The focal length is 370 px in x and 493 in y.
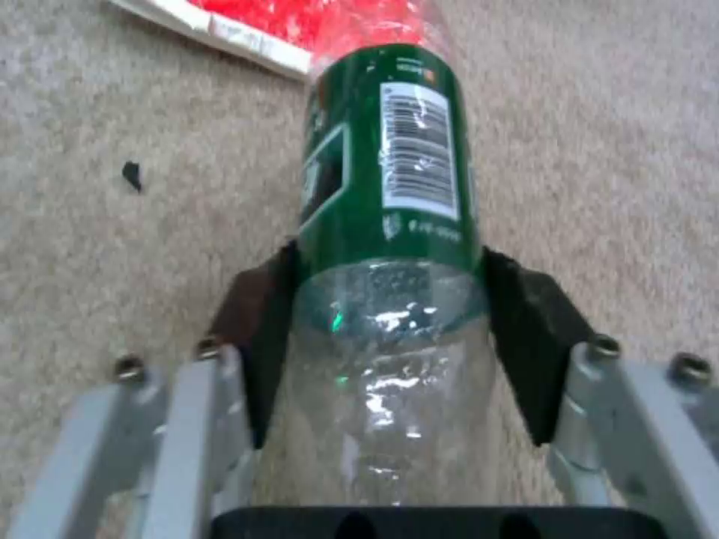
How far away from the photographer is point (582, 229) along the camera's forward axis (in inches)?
7.67

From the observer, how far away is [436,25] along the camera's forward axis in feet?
0.450

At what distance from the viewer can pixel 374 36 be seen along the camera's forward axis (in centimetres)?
12.6

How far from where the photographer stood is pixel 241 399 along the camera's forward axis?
83 millimetres

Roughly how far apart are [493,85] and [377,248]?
0.158m

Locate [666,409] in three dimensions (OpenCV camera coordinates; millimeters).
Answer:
(56, 19, 66)

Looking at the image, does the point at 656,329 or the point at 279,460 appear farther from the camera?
the point at 656,329

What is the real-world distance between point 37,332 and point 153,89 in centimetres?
9.3

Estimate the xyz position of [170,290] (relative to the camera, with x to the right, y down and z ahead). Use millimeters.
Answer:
(-74, 6, 141)

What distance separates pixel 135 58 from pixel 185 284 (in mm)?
96

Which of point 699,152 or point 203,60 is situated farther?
point 699,152

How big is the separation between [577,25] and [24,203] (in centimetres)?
33.3

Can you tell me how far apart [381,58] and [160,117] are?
10.9 cm

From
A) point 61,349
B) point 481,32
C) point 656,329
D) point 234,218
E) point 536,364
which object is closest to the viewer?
point 536,364

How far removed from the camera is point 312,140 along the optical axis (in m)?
0.127

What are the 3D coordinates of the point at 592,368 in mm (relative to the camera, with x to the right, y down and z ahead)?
(51, 16, 80)

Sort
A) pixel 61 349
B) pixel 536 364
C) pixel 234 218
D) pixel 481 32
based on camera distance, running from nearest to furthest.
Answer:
pixel 536 364, pixel 61 349, pixel 234 218, pixel 481 32

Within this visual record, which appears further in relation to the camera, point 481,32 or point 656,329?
point 481,32

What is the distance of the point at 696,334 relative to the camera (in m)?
0.186

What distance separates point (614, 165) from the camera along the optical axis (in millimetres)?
218

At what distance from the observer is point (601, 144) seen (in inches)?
8.75

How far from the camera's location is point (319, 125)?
12.6cm

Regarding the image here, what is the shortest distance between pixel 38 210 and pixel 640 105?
337 mm
